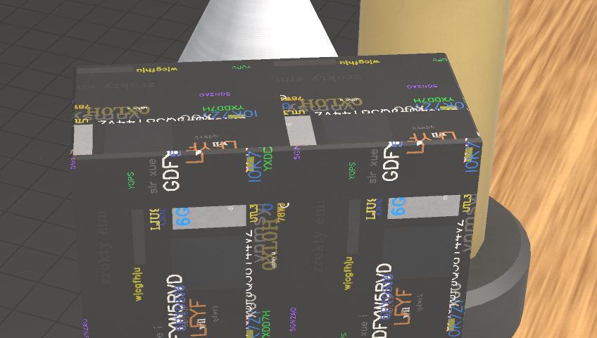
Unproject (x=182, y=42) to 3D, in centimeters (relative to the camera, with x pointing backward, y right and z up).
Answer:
(-214.3, -17.5, 19.1)

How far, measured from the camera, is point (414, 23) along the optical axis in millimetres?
457

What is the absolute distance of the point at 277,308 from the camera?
0.355 m

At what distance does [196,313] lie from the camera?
0.353m

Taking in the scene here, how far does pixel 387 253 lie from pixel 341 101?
39 millimetres

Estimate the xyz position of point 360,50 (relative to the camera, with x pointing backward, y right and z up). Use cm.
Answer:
(-48.3, 2.1, 4.0)

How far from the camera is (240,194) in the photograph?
1.098 ft

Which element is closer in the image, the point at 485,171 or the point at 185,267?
the point at 185,267

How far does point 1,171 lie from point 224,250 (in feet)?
5.051

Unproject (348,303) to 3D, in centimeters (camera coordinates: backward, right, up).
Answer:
(-35.6, 1.3, -3.4)

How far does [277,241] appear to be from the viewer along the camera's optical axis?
0.343 m

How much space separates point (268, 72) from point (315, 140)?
0.034m

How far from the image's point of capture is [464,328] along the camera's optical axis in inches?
19.88

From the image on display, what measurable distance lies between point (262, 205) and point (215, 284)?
2.6 centimetres

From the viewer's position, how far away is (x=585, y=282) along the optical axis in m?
0.565

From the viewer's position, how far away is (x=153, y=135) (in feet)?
1.090

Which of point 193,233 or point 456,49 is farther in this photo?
point 456,49

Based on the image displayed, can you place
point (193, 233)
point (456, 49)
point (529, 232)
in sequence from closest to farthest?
point (193, 233) < point (456, 49) < point (529, 232)

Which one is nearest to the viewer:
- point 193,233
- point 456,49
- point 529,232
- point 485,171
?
point 193,233

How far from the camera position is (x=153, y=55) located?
210.6 centimetres

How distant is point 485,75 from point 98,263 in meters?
0.181

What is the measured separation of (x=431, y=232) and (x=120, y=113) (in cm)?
8.1
